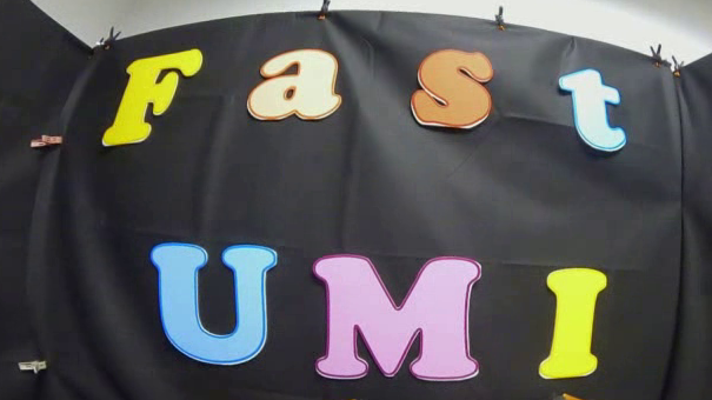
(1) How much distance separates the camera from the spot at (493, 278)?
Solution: 76.7 centimetres
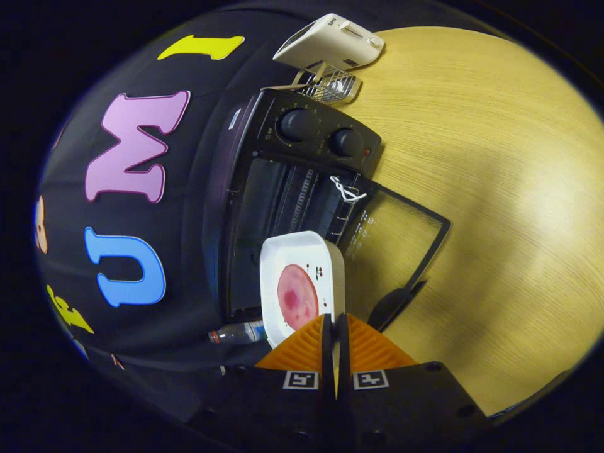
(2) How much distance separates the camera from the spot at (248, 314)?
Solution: 27.6 centimetres
